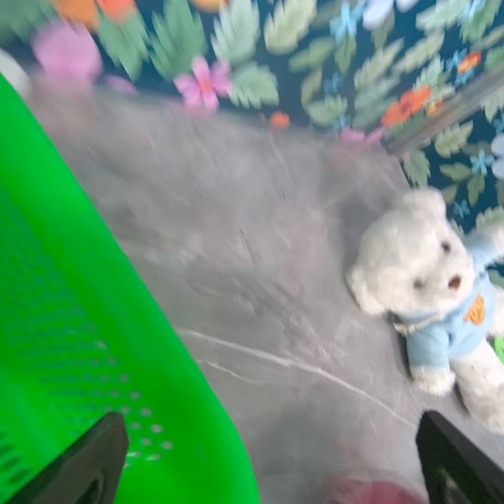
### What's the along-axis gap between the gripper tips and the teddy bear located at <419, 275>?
Roughly 8.8 in ahead of the tips.

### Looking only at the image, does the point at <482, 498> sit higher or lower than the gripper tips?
The point at <482, 498> is lower in the image.

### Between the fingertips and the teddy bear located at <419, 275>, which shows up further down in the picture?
In the picture, the fingertips appear further down.

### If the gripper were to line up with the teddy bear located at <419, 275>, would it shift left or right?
I'm going with right.

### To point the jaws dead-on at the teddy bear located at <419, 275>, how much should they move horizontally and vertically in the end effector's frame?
It's 5.9 in to the right and 3.4 in down in the gripper's frame.

